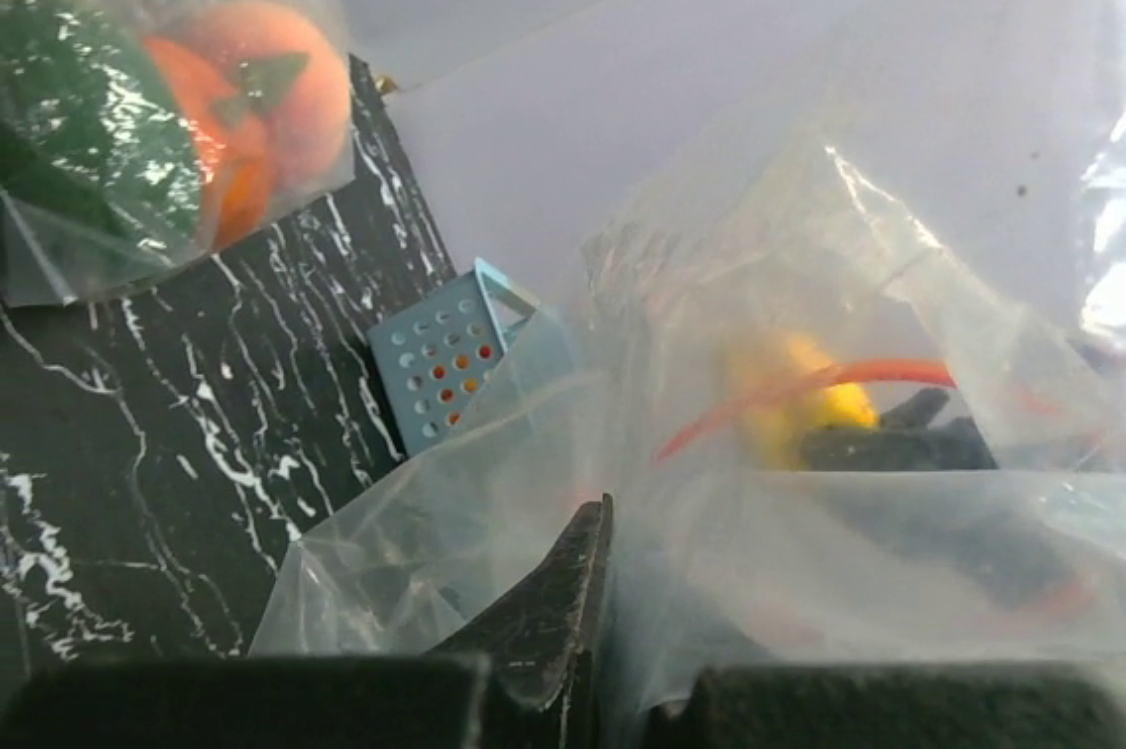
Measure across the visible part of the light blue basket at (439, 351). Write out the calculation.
Real size ≈ 10.5 cm
Edge pixels: (391, 406), (495, 268)
Size in pixels = sqrt((495 - 391)^2 + (406 - 268)^2) = 173 px
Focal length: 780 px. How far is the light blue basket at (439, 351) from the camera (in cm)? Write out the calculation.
Depth = focal length * real size / size in pixels = 780 * 10.5 / 173 = 47.3 cm
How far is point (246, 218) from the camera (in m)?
0.312
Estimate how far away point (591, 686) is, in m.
0.067
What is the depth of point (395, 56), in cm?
71.9
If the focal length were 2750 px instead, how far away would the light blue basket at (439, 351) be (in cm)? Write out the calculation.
Depth = focal length * real size / size in pixels = 2750 * 10.5 / 173 = 166.9 cm
